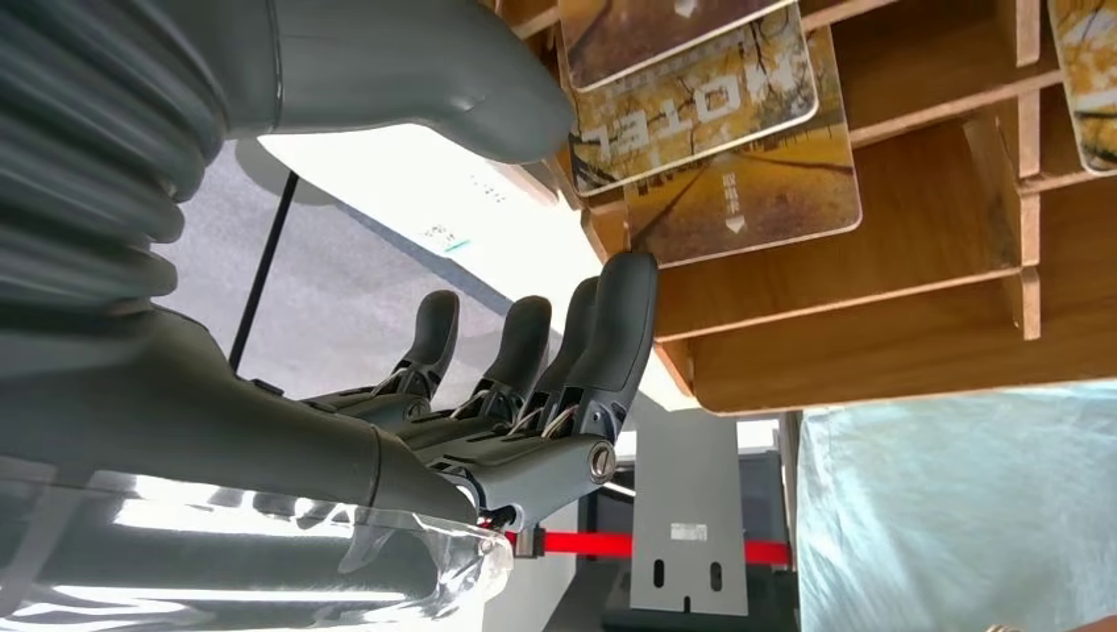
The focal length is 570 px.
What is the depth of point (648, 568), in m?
1.019
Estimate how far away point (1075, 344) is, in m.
0.151
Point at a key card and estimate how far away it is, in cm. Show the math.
Position in the image: (711, 94)
Opposite edges: (573, 151), (808, 58)
Apparent size = sqrt((808 - 573)**2 + (151 - 58)**2) = 253 px
Physical size ~ 5.4 cm
Depth = focal length * physical size / apparent size = 570 * 5.4 / 253 = 12.2 cm
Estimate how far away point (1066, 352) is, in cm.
15.1
